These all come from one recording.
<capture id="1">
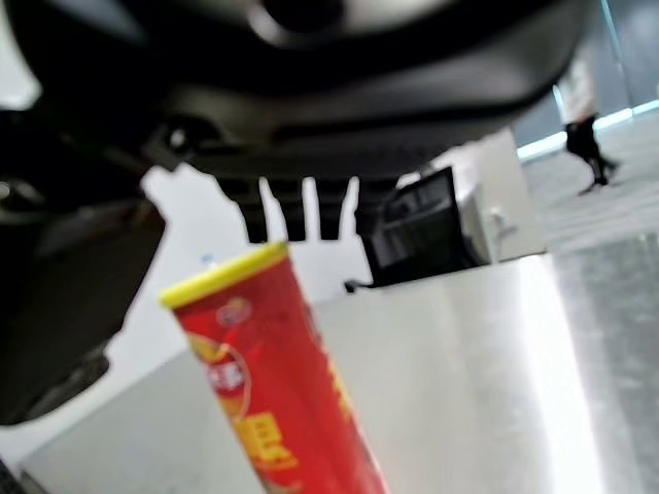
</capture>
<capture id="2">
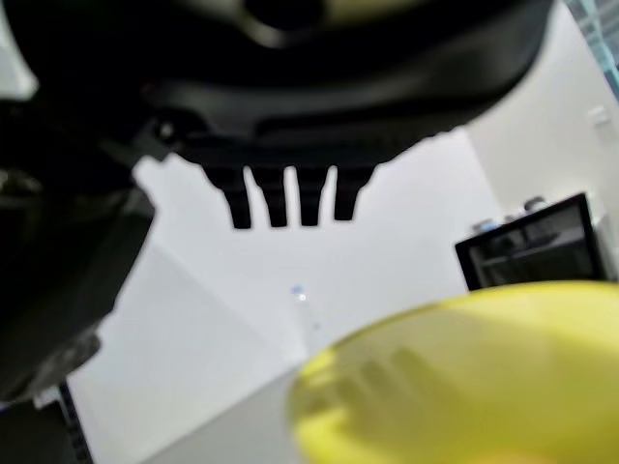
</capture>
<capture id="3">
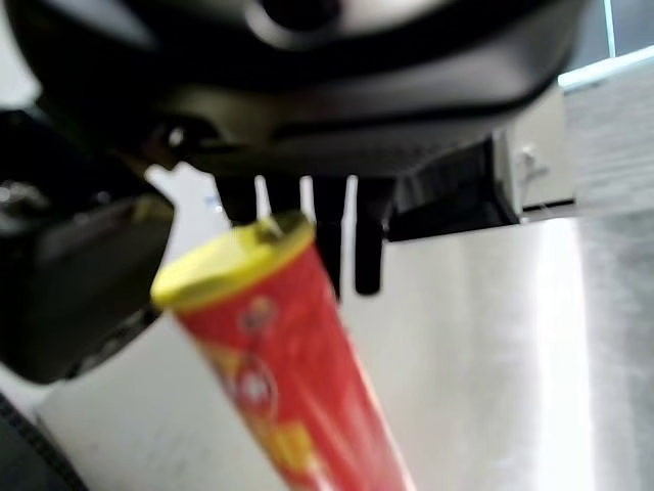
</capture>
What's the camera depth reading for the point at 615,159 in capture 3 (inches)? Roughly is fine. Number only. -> 71
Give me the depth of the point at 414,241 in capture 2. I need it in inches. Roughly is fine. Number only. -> 48
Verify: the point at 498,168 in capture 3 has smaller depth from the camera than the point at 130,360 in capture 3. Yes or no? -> no
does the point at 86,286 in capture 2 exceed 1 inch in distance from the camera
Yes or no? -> yes
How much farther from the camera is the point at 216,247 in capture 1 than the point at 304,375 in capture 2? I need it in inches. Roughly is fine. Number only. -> 30
